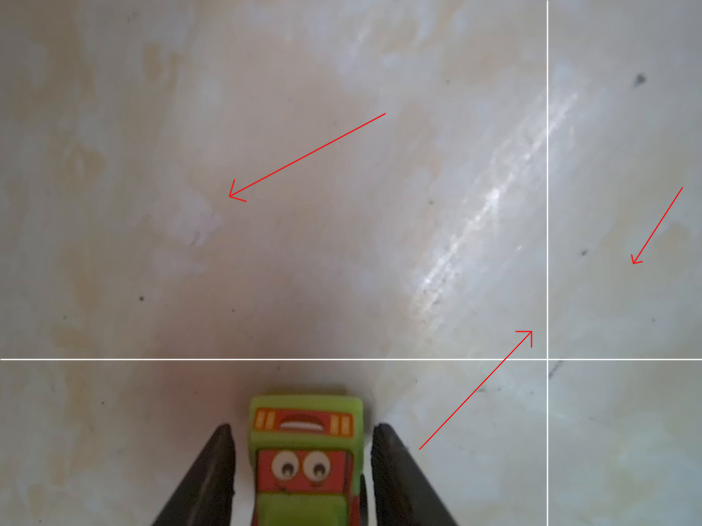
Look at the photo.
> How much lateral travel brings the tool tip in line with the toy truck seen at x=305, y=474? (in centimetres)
right 0.1 centimetres
